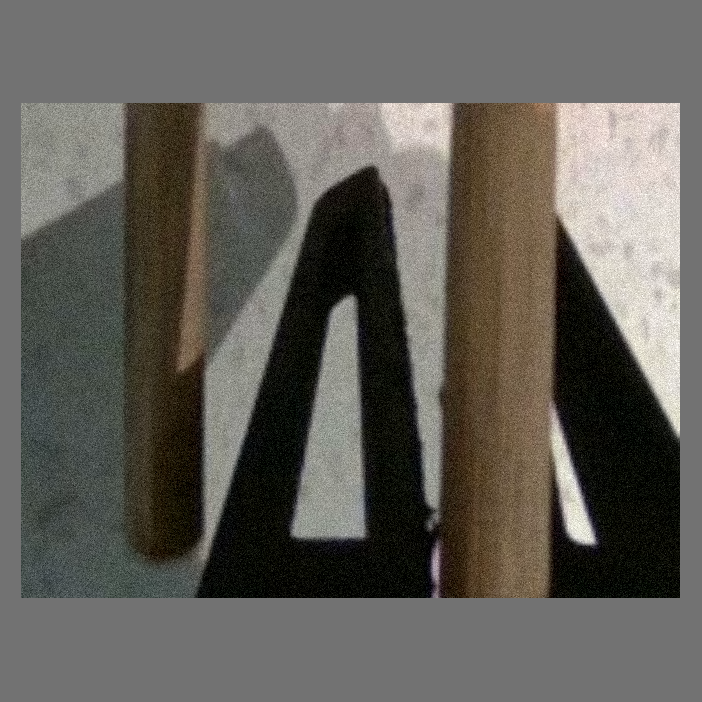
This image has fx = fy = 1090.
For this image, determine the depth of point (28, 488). around 128 mm
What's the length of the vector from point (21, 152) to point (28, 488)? around 39 mm
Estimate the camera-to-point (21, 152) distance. around 122 mm
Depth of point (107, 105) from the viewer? around 128 mm
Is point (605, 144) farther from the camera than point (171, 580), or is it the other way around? point (605, 144)
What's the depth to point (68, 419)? around 130 mm
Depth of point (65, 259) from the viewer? around 127 mm
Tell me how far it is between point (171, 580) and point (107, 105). around 61 mm
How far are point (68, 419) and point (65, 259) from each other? around 19 mm
